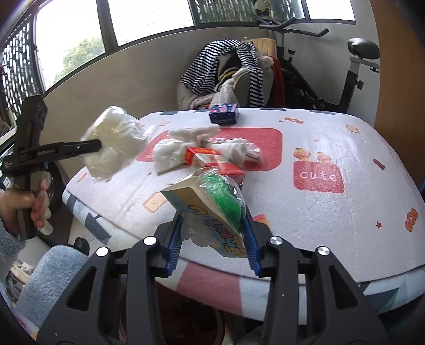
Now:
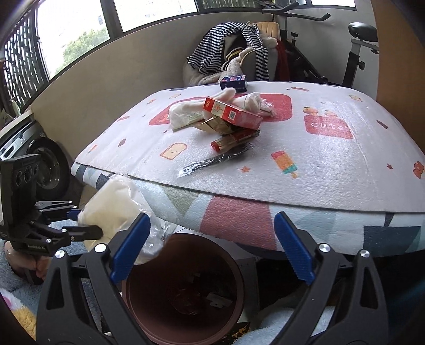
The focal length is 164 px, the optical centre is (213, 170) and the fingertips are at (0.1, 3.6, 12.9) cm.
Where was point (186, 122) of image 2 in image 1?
[169, 165]
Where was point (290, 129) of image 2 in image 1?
[276, 182]
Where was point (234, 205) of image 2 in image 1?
[207, 274]
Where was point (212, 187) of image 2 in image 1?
[188, 252]
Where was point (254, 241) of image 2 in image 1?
[223, 307]
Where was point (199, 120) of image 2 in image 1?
[183, 164]
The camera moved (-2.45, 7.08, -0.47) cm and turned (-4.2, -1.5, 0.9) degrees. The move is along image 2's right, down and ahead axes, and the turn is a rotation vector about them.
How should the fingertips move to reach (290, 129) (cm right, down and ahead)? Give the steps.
In image 1: (276, 182)
Lens distortion: too large to triangulate
Depth by eye ≈ 25.3 cm
Right of the camera ≈ 13.2 cm
Down from the camera ≈ -7.0 cm
Offset = (right, down, depth) − fingertips = (13.2, -7.0, 25.3) − (0.1, 3.6, 12.9) = (13.1, -10.6, 12.4) cm
Would the fingertips close on that exact spot? no
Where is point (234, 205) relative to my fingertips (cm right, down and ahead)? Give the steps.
In image 1: (207, 274)
Lens distortion: too large to triangulate
Depth by eye ≈ 17.8 cm
Right of the camera ≈ 2.4 cm
Down from the camera ≈ 3.9 cm
Offset = (right, down, depth) − fingertips = (2.4, 3.9, 17.8) − (0.1, 3.6, 12.9) = (2.3, 0.3, 4.9) cm
Would the fingertips close on that exact spot? no
